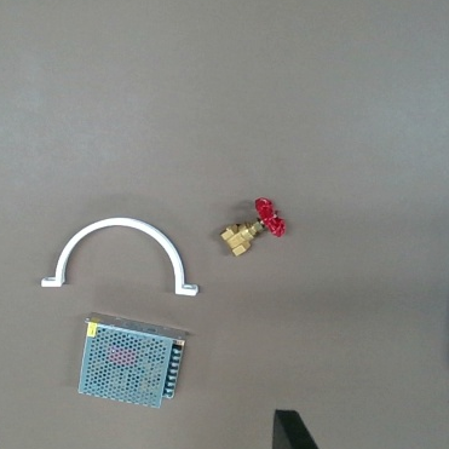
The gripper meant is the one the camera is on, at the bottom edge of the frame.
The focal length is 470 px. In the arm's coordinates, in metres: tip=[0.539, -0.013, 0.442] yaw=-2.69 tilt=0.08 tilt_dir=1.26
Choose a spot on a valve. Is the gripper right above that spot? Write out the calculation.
Valve: at (239, 235)
Where the gripper would land: (174, 257)
Offset right in the image: about 0.079 m
Offset up in the image: about 0.027 m
Image right, in the arm's axes = (cos(yaw), sin(yaw)) = (cos(-2.69), sin(-2.69)) = (-0.900, -0.436)
Image up, in the arm's axes = (-sin(yaw), cos(yaw)) = (0.436, -0.900)
Move = offset right * image right + offset up * image up = 0.079 * (-0.900, -0.436) + 0.027 * (0.436, -0.900) = (-0.059, -0.059) m
Target = tip + move = (0.539, -0.013) + (-0.059, -0.059) = (0.480, -0.072) m
Length of the move = sqrt((-0.059)^2 + (-0.059)^2) = 0.083 m
Lined up (within 0.02 m)? 0.083 >= 0.02, so no
